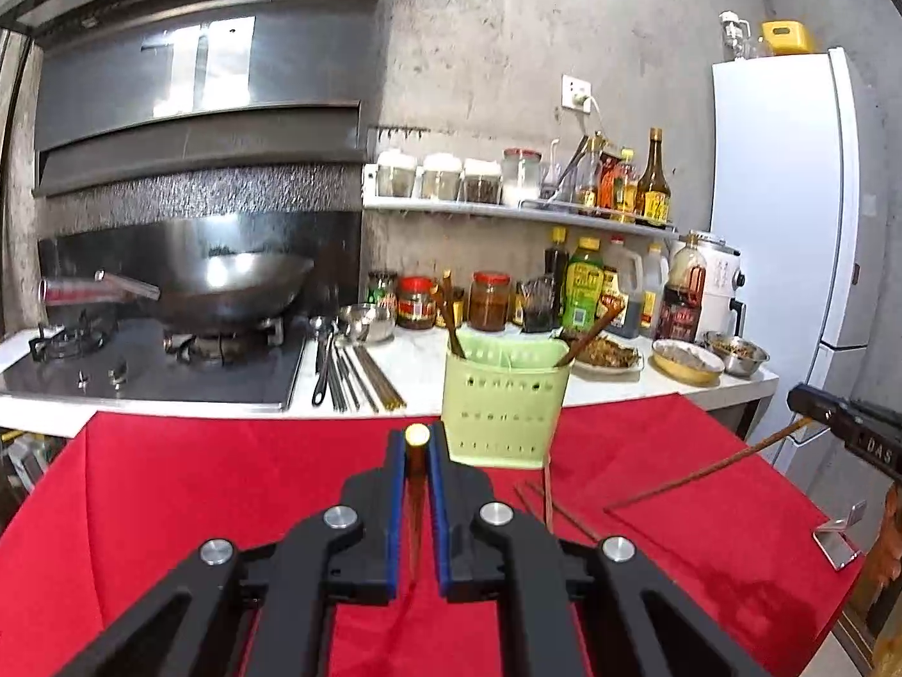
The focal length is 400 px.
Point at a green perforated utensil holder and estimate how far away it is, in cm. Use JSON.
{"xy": [506, 392], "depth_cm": 41.0}
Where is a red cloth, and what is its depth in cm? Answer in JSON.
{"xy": [140, 490], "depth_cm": 33.9}
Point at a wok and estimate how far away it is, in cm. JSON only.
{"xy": [225, 293], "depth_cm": 53.1}
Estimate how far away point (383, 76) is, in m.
0.743
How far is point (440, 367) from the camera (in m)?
0.717
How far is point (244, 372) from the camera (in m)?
0.619
